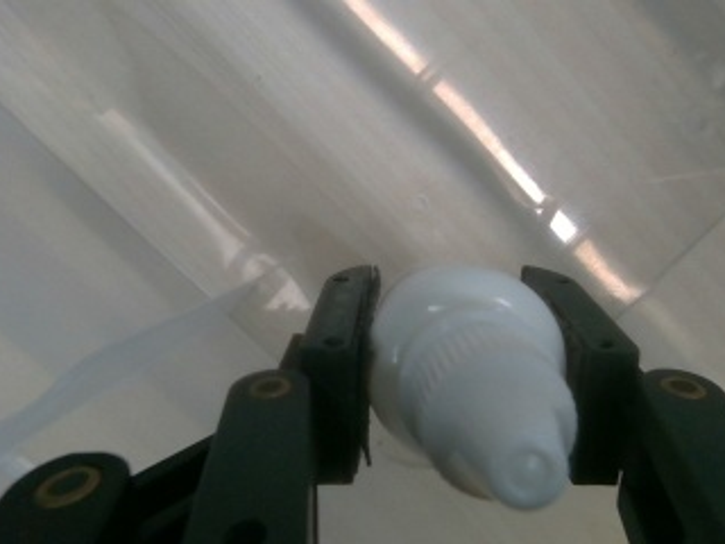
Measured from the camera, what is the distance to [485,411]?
0.198 ft

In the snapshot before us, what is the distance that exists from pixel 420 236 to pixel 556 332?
0.270 ft

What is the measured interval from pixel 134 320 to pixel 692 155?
0.624 ft

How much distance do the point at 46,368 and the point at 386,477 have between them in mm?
122

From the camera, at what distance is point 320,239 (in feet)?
0.53

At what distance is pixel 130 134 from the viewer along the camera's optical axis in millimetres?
160

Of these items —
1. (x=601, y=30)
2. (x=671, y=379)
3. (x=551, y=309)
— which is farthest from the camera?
(x=601, y=30)

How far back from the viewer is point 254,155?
159mm

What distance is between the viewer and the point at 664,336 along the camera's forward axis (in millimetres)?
159

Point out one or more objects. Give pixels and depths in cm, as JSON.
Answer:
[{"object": "white squeeze bottle", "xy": [474, 379], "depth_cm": 6.5}]

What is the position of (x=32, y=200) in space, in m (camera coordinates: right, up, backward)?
(-0.105, 0.023, -0.166)

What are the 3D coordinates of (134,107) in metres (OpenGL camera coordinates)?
(-0.071, 0.051, -0.159)

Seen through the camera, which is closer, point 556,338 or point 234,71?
point 556,338

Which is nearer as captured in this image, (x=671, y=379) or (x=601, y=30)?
(x=671, y=379)

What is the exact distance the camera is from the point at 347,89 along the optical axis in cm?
15.4

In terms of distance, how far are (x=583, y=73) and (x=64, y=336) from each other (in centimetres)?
18.9

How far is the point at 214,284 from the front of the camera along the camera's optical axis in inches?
6.54

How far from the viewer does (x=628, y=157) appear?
15.1cm
